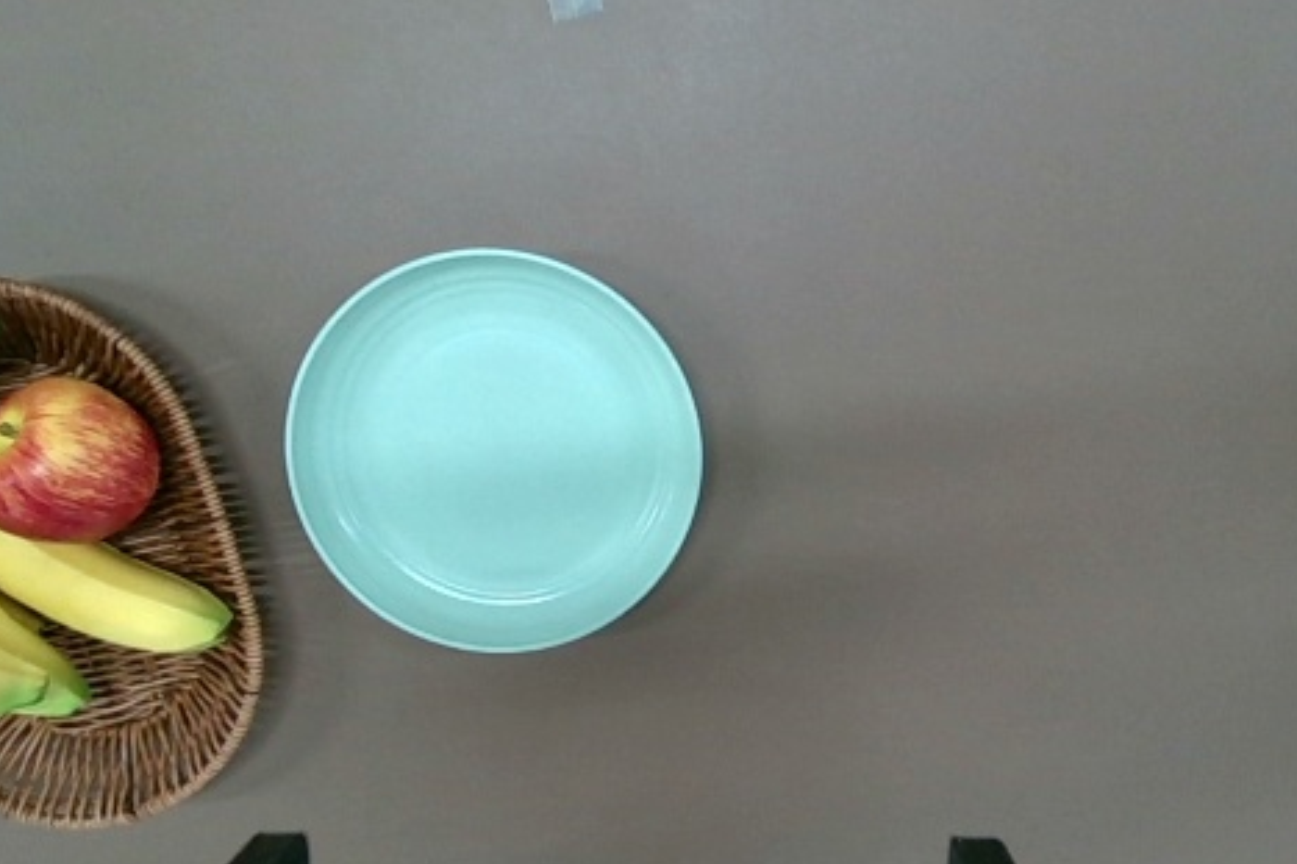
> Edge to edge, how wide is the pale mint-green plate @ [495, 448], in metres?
About 0.198 metres, judging by the image.
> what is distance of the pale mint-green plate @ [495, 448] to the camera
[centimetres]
Depth: 53.3 centimetres.
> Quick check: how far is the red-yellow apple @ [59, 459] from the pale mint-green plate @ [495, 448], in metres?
Straight line: 0.189 metres.
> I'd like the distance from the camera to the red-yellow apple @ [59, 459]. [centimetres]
Looks like 45.9 centimetres.
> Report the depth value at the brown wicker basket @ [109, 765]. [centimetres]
The depth is 55.2 centimetres.
